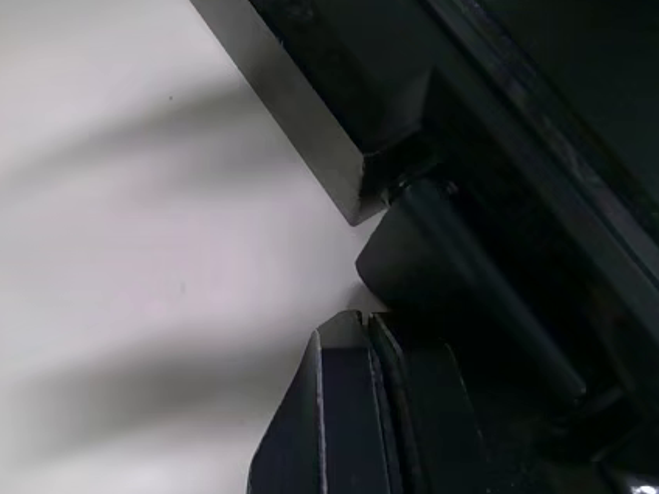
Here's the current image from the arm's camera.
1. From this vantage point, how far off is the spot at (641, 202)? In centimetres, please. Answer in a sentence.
The camera sees the spot at (641, 202) at a depth of 7.0 centimetres.
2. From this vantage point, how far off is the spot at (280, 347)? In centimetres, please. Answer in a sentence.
The camera sees the spot at (280, 347) at a depth of 10.3 centimetres.
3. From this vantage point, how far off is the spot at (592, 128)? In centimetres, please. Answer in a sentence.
The camera sees the spot at (592, 128) at a depth of 7.2 centimetres.
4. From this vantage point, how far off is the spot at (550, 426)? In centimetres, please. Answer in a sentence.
The camera sees the spot at (550, 426) at a depth of 7.4 centimetres.
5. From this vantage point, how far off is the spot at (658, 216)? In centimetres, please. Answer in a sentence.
The camera sees the spot at (658, 216) at a depth of 7.0 centimetres.
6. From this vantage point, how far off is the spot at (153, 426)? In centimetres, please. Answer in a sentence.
The camera sees the spot at (153, 426) at a depth of 9.7 centimetres.
